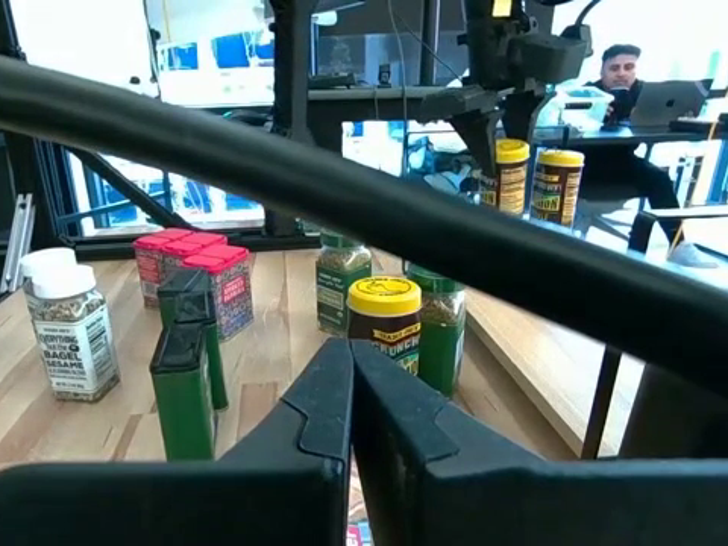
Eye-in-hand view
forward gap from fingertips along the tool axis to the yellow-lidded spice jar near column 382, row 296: 19.9 centimetres
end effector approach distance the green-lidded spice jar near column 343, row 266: 32.8 centimetres
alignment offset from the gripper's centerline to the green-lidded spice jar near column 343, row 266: right by 3.0 centimetres, down by 9.4 centimetres
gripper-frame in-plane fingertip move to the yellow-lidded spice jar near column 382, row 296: right by 4.4 centimetres, down by 7.0 centimetres
